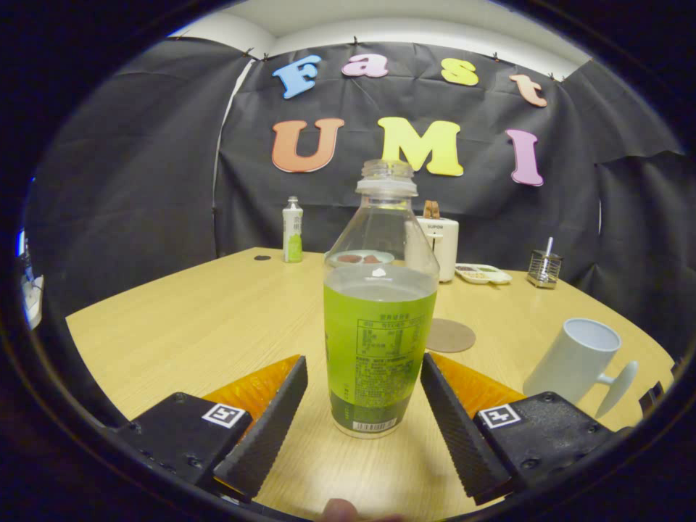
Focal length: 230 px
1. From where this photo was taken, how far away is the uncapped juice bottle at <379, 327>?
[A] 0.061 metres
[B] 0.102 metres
[B]
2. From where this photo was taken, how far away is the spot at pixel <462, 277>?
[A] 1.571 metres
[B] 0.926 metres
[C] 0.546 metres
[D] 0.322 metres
[C]
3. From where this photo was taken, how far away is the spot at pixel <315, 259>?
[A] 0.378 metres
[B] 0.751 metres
[B]
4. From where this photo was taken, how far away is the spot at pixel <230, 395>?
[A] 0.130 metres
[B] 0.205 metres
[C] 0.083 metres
[C]
